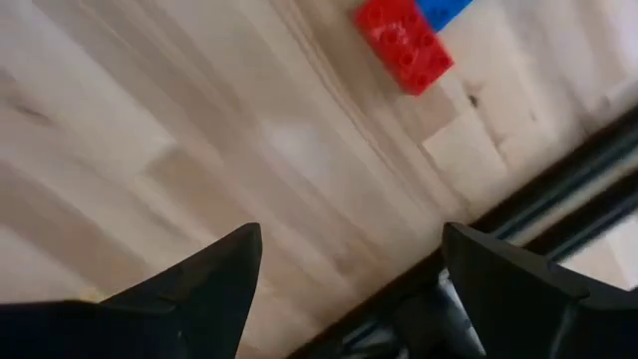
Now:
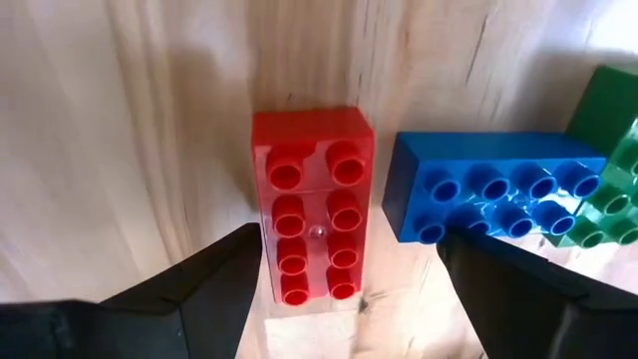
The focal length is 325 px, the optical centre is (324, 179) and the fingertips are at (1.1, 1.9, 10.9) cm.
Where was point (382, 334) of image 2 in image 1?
[506, 118]
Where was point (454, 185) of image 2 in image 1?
out of view
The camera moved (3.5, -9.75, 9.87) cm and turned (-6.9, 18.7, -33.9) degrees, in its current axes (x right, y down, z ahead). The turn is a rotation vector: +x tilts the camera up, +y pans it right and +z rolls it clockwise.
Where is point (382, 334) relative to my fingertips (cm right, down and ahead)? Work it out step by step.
Match in image 1: (506, 118)
Lens distortion: small
Corrected for the turn = (506, 118) rotated by (6.9, -18.7, 33.9) degrees = (404, 161)
Shift in y = 161 - 334 = -173 px
Pixels from centre = 161 - 179 = -18 px
Depth = (focal length * move down - pixels from centre * move ahead) / shift = (325 * (-9.75) - (-18) * 9.87) / (-173) = (-3168.75 - (-177.66)) / (-173) = -2991.09 / (-173) = 17.3 cm
Right of the camera = (x - centre x) * depth / focal length = (382 - 324) * 17.3 / 325 = 3.1 cm
Down from the camera = (y - centre y) * depth / focal length = (334 - 179) * 17.3 / 325 = 8.3 cm
Offset = (right, down, depth) - fingertips = (3.1, 8.3, 17.3) - (1.1, 1.9, 10.9) = (2.0, 6.4, 6.4) cm
Would closing now pinch that exact spot? no
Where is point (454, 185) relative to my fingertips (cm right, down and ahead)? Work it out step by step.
Match in image 1: out of view, so can't triangulate
Depth: about 9.3 cm
Right of the camera = (x - centre x) * depth / focal length = (454 - 324) * 9.3 / 325 = 3.7 cm
Down from the camera = (y - centre y) * depth / focal length = (185 - 179) * 9.3 / 325 = 0.2 cm
Offset = (right, down, depth) - fingertips = (3.7, 0.2, 9.3) - (1.1, 1.9, 10.9) = (2.6, -1.7, -1.6) cm
Would closing now pinch that exact spot? no
